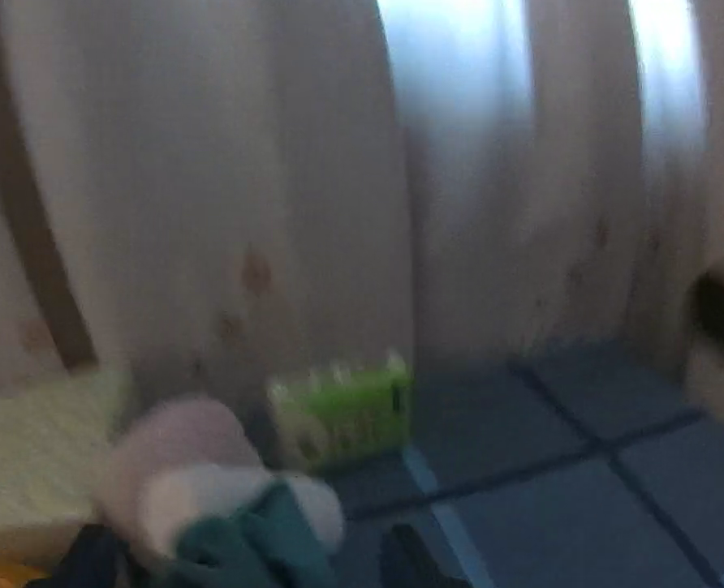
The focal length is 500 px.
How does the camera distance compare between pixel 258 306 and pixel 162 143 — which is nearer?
pixel 162 143

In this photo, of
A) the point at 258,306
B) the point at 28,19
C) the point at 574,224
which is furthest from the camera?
the point at 574,224

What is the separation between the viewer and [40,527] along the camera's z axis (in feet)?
0.427

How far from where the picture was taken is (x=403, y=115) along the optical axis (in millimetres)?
251

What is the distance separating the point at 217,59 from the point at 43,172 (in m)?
0.101

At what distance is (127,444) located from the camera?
16.2 cm

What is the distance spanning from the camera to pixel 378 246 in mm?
269

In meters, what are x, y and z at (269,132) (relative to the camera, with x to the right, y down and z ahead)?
(-0.041, -0.079, 0.229)

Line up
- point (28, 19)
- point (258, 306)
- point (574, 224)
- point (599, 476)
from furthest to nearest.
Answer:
1. point (574, 224)
2. point (258, 306)
3. point (599, 476)
4. point (28, 19)

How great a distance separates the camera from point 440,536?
0.193 m

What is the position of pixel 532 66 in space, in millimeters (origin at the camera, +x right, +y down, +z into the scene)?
(106, -137, 261)

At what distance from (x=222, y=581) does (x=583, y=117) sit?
30.5cm

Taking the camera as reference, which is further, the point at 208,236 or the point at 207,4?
the point at 208,236

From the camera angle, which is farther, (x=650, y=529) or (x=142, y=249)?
(x=142, y=249)

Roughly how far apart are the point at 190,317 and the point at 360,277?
9.5cm

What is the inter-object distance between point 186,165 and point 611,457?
0.866 ft

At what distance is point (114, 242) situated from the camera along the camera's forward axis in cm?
22.7

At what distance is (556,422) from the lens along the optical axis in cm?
27.0

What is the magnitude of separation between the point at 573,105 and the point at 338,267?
17.9cm

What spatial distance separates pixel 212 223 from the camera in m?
0.240

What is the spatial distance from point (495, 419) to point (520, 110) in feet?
0.587

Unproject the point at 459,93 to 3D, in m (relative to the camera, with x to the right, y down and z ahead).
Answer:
(0.058, -0.111, 0.256)

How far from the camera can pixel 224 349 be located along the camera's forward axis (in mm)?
269
